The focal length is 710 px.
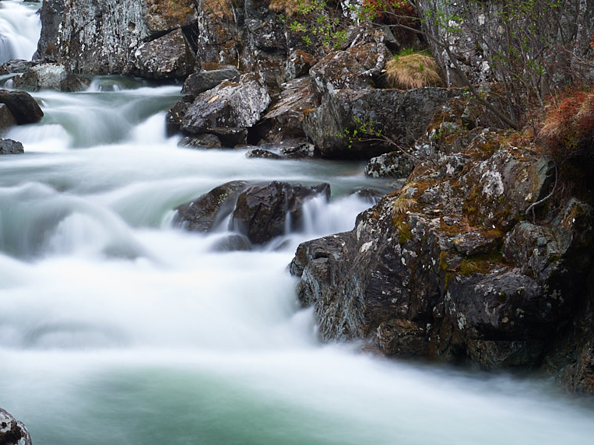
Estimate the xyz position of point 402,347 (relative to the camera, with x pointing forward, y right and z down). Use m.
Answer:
(8.22, 1.18, 1.41)

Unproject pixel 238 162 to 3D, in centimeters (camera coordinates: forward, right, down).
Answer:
(1658, -139, -142)

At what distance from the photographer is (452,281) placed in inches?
305

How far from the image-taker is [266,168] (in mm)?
15724

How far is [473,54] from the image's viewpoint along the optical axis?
16.0 metres

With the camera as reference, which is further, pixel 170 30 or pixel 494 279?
pixel 170 30

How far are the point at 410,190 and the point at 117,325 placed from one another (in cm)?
427

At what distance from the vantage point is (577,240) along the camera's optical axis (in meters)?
7.38

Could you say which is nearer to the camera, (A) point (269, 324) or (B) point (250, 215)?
(A) point (269, 324)

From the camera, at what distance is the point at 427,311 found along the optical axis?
8.20 m

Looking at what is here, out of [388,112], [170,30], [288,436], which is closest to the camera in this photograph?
[288,436]

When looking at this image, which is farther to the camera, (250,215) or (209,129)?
(209,129)

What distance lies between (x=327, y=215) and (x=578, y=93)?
4916 millimetres

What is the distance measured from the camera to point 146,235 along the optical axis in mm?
12654

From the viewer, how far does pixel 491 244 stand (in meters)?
7.92

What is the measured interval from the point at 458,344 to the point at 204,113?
12.5 metres

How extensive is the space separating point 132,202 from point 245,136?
5643 mm

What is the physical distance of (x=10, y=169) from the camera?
1592 cm

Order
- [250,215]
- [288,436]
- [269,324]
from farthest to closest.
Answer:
[250,215] → [269,324] → [288,436]

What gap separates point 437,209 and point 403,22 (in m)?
10.8

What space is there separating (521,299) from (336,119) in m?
9.19

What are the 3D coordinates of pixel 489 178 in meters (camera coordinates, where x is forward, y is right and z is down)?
(8.62, 2.25, -0.52)

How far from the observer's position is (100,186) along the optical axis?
48.1 ft
